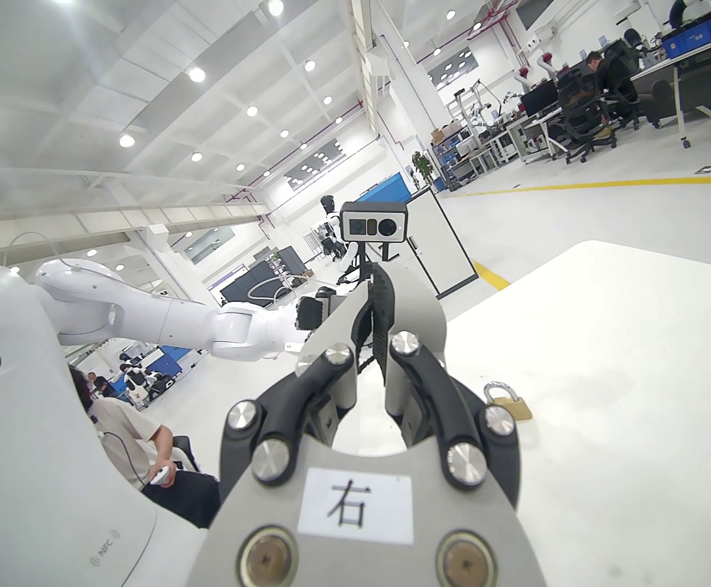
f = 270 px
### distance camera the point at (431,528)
5.2 cm

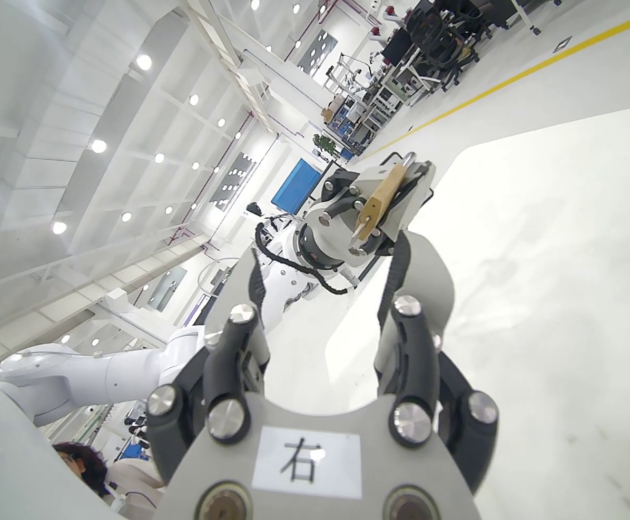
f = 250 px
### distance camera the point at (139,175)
502.1 cm

